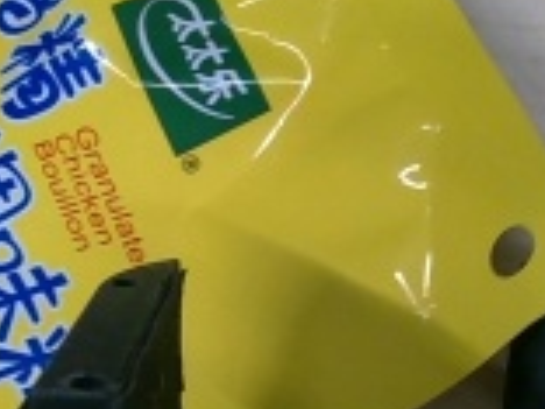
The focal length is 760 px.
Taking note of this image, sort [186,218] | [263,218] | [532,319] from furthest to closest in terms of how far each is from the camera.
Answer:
1. [186,218]
2. [263,218]
3. [532,319]

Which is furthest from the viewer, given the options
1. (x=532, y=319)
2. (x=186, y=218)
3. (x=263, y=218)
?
(x=186, y=218)

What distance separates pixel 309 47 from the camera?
117 mm

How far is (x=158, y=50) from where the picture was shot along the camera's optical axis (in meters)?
0.142

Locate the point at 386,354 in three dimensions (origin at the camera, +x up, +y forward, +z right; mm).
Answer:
(-19, 92, 14)

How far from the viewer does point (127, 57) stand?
0.469 feet

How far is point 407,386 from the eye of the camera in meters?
0.091

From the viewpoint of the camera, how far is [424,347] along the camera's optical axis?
90 millimetres

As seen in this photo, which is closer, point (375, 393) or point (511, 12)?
point (375, 393)

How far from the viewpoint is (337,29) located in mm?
114

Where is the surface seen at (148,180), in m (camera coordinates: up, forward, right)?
(0.004, 0.136, -0.022)

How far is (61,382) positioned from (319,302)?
0.038 meters

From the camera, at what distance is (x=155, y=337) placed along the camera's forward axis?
83 mm

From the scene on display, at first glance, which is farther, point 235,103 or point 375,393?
point 235,103

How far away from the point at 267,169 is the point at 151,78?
4.1cm

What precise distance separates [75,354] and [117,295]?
0.050ft

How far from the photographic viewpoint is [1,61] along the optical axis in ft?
0.500

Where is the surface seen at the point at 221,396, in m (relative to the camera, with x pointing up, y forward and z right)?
(-0.027, 0.105, -0.007)

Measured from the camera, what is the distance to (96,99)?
14.2 cm

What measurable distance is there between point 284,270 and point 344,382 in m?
0.017

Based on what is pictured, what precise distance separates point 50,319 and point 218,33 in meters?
0.059
